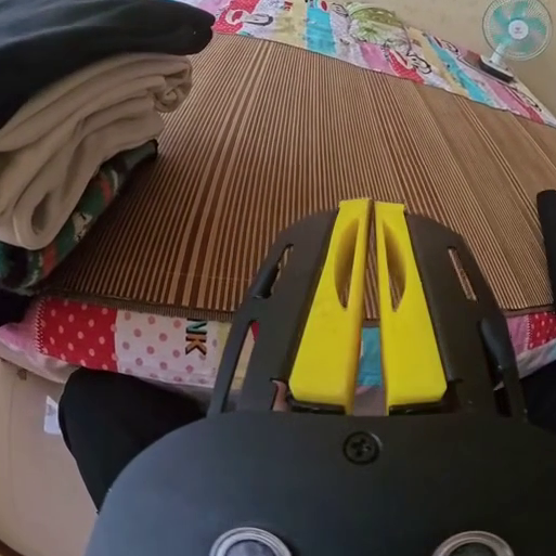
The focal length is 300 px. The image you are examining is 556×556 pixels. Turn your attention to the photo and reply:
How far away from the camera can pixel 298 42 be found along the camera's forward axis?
842mm

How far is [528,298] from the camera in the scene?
1.416 feet

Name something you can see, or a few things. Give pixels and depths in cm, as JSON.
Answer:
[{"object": "striped brown bamboo mat", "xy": [339, 146], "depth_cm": 57.7}]

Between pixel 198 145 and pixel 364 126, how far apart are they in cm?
38.3

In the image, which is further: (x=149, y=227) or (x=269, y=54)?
(x=269, y=54)

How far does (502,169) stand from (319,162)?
534 mm

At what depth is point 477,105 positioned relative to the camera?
832mm

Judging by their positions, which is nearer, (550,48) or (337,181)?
(337,181)

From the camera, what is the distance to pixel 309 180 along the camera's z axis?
513 mm

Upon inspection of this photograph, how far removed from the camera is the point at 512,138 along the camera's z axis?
73.9 cm

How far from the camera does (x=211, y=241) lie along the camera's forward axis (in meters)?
0.425

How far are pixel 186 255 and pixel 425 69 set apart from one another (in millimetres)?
1175

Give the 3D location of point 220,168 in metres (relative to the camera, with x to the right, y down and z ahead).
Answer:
(-0.102, -0.175, 0.495)

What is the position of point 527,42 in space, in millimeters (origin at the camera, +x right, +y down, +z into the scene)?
(1223, -1199, 875)

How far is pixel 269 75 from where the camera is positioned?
2.260 ft

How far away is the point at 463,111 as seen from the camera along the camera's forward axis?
0.783 meters

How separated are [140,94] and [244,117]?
287 mm
